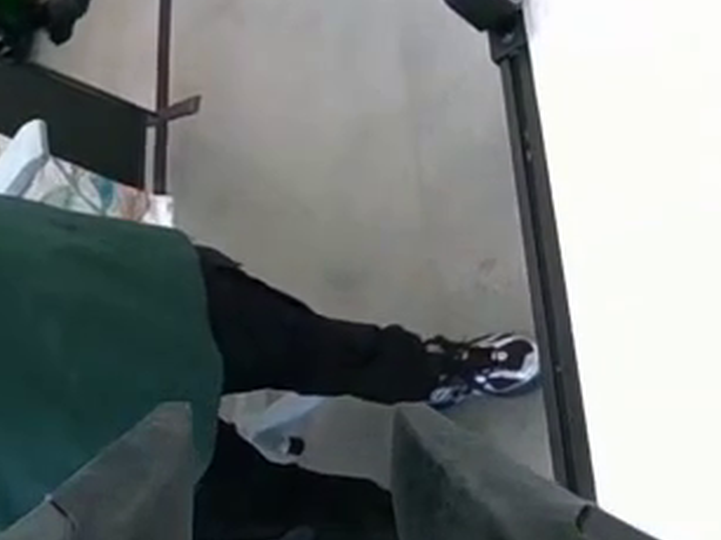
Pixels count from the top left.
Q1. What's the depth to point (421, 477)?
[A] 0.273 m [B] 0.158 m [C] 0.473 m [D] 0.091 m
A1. [D] 0.091 m

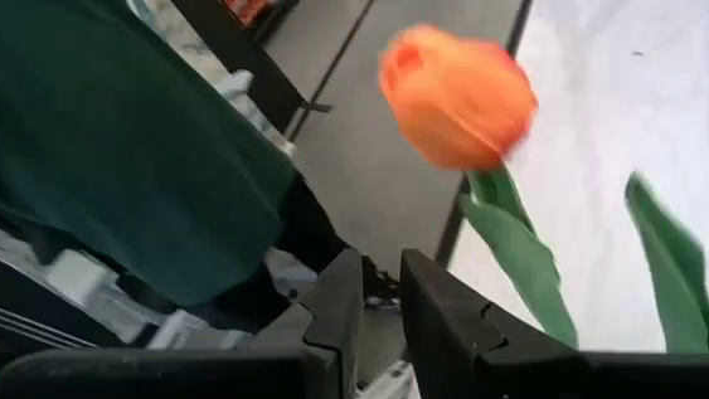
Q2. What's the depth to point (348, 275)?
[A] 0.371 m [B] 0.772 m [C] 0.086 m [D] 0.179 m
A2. [C] 0.086 m

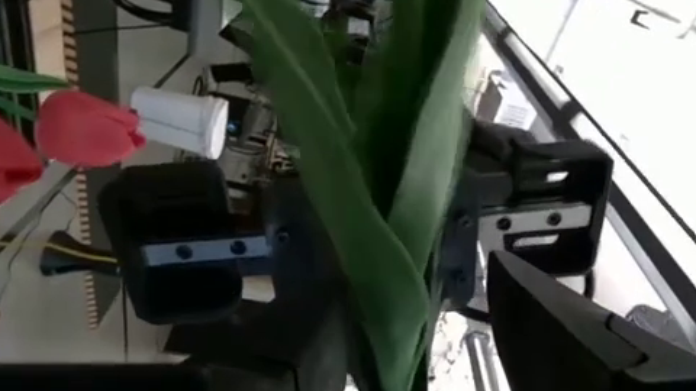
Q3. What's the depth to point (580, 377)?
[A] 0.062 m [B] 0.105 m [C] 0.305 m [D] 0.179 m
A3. [A] 0.062 m

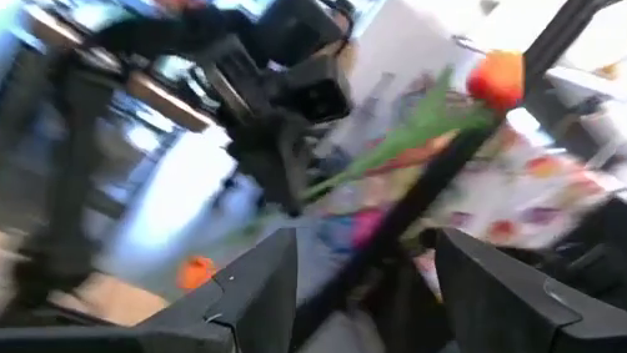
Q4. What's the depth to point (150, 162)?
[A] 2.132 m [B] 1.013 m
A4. [A] 2.132 m

